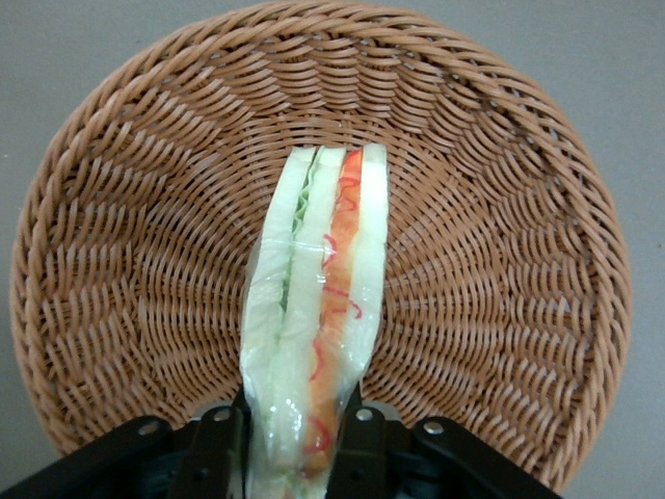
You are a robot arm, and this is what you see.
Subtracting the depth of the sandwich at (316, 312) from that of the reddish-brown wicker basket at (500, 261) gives 9.1 cm.
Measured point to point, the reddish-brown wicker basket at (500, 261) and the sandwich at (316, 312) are 13.5 cm apart.
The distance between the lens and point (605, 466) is 26.0 cm.
